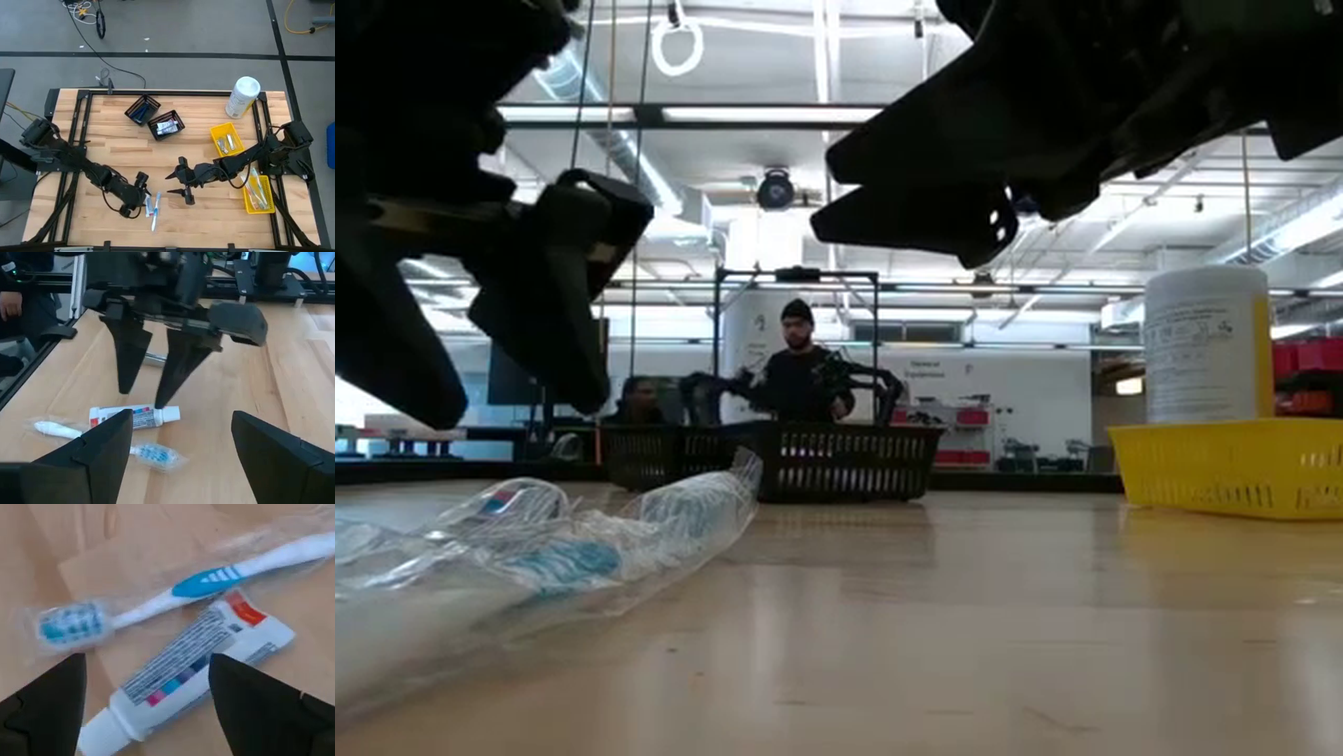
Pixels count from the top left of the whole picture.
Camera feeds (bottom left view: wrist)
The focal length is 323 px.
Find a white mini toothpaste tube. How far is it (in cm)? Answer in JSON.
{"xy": [190, 674], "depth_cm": 13.4}
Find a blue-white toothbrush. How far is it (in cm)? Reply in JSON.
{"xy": [198, 587], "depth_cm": 15.4}
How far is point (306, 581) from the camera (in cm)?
15.7
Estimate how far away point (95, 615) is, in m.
0.151
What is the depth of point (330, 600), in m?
0.151
